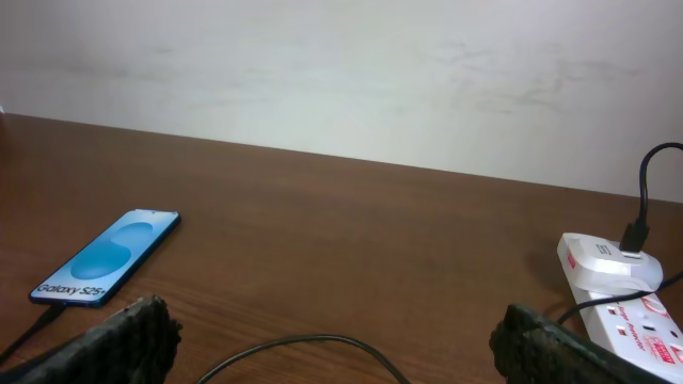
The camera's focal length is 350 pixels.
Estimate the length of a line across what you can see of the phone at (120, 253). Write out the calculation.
Actual size ~ 15.5 cm
Endpoints: (60, 304), (170, 212)
Apparent size = sqrt((170 - 60)**2 + (304 - 212)**2) = 143 px
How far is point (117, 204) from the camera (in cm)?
48.7
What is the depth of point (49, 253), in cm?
38.6
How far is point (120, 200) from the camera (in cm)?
49.7
